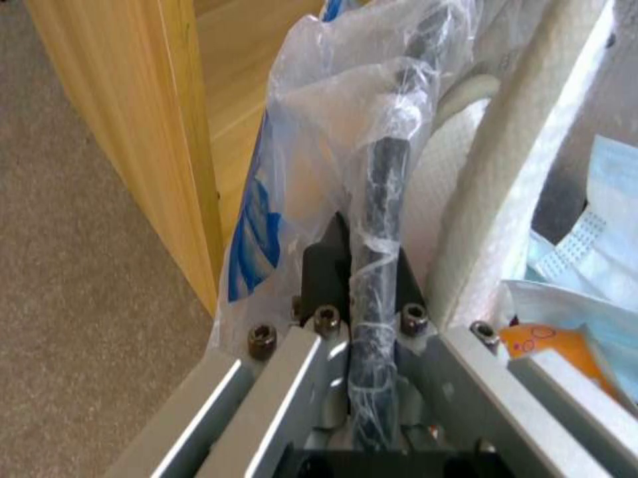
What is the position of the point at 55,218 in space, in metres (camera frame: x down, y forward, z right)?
(-0.021, 0.408, -0.334)

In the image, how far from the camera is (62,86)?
0.491 metres

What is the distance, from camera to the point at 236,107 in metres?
0.411

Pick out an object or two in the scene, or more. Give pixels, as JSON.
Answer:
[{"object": "slipper", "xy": [491, 173]}, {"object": "trash bin", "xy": [388, 165]}, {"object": "pale blue mask", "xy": [599, 233]}]

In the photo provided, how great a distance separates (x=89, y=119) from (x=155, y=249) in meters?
0.163

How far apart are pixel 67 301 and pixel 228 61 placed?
11.81 inches

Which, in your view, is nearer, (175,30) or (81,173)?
(175,30)

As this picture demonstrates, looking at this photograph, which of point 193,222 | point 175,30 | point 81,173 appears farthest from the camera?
point 81,173

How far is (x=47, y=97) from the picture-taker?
1.577ft

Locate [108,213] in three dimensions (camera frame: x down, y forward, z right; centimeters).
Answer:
(-2.7, 42.2, -27.5)

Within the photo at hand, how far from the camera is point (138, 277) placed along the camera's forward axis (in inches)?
15.52

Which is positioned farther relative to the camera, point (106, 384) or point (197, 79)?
point (106, 384)

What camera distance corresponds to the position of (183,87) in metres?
0.174

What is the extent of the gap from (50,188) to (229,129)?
25.2 centimetres

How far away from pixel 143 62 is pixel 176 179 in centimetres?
6.9

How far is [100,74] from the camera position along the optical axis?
0.278 metres

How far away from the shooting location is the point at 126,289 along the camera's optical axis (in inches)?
15.20

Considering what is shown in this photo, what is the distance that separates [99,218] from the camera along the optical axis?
0.417 m
